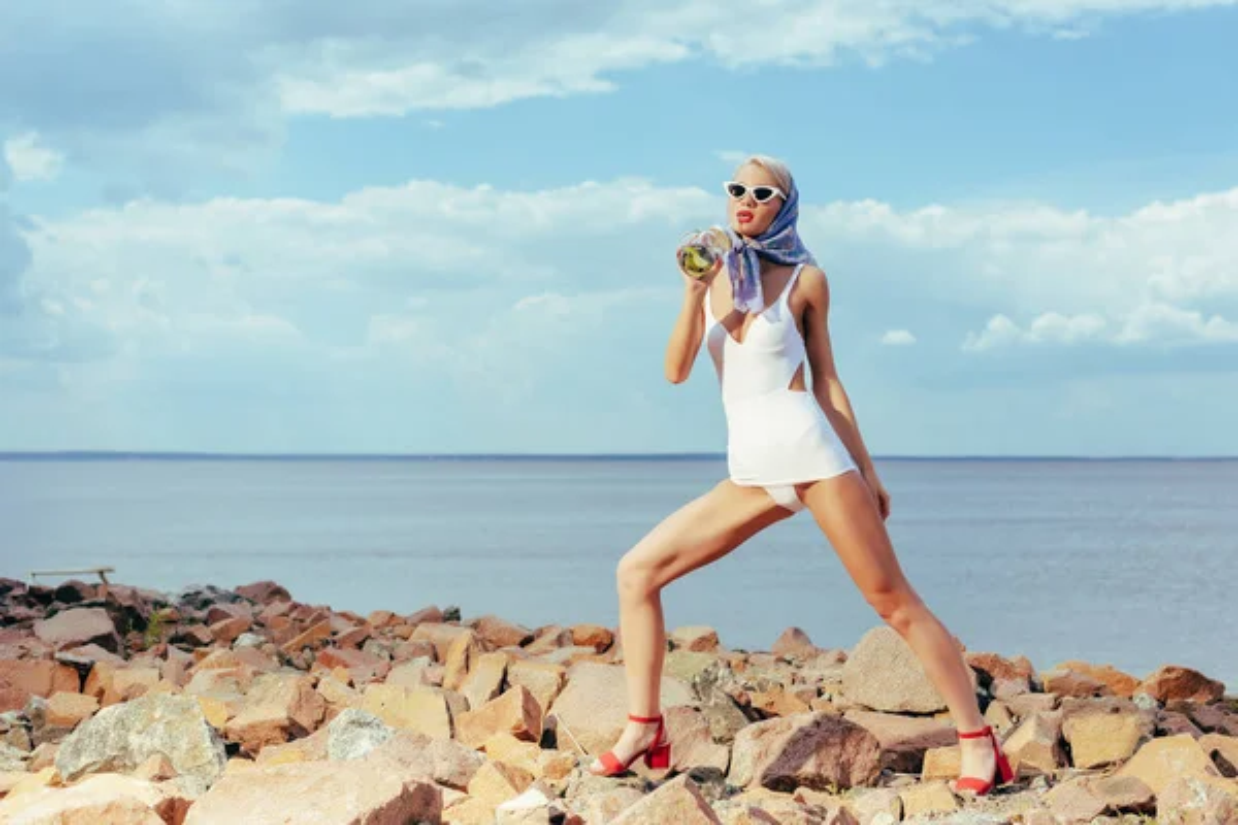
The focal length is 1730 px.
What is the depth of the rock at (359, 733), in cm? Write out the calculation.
Endpoints: (326, 733), (394, 733)
Actual size ≈ 26.8 cm
Size in pixels = 394 - 326 = 68 px
Depth = focal length × actual size / size in pixels = 1730 × 26.8 / 68 = 681.8 cm
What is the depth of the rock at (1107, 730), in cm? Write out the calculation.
Endpoints: (1060, 730), (1154, 730)
Actual size ≈ 39.6 cm
Size in pixels = 1154 - 1060 = 94 px
Depth = focal length × actual size / size in pixels = 1730 × 39.6 / 94 = 728.8 cm
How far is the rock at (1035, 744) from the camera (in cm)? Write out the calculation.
Endpoints: (1035, 713), (1035, 775)
Actual size ≈ 25.8 cm
Size in pixels = 775 - 713 = 62 px
Depth = focal length × actual size / size in pixels = 1730 × 25.8 / 62 = 719.9 cm
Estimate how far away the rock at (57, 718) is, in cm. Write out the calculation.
Endpoints: (29, 725), (98, 701)
Actual size ≈ 36.3 cm
Size in pixels = √((98 - 29)² + (725 - 701)²) = 73 px
Depth = focal length × actual size / size in pixels = 1730 × 36.3 / 73 = 860.3 cm
